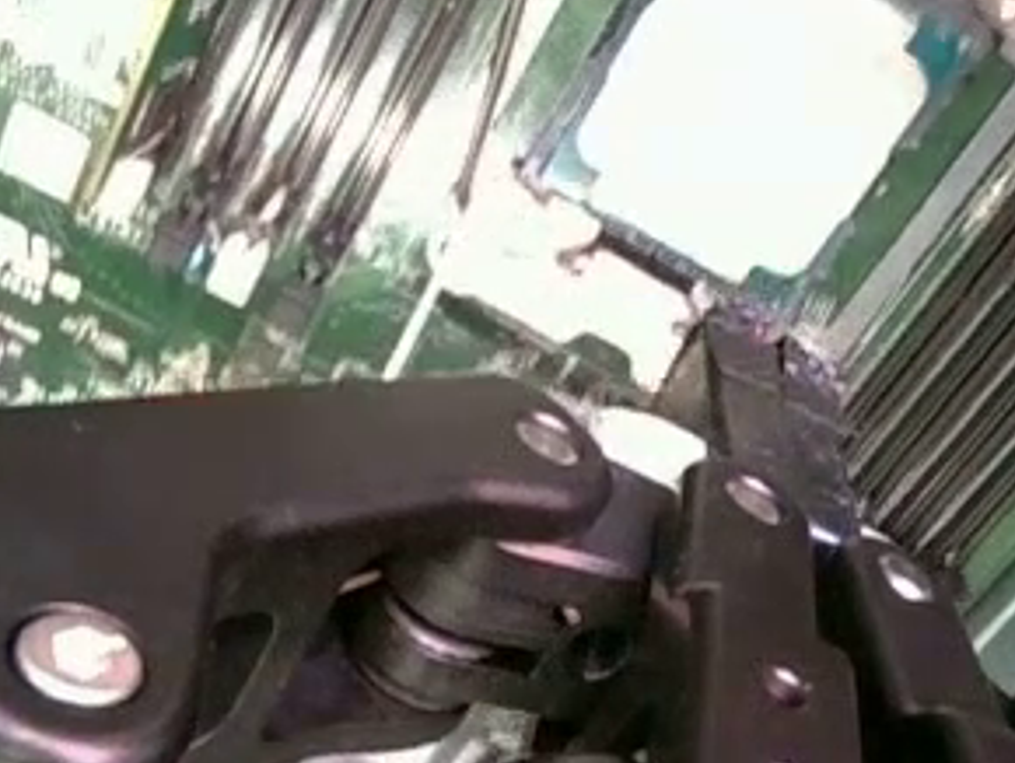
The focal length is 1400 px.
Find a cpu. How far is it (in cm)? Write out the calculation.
Position in the image: (764, 99)
Endpoints: (634, 32), (869, 184)
Size in pixels = √((869 - 634)² + (184 - 32)²) = 280 px
Actual size ≈ 4.3 cm
Depth = focal length · actual size / size in pixels = 1400 · 4.3 / 280 = 21.5 cm
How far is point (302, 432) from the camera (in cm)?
9.8
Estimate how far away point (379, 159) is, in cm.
22.4
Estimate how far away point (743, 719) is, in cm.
8.8
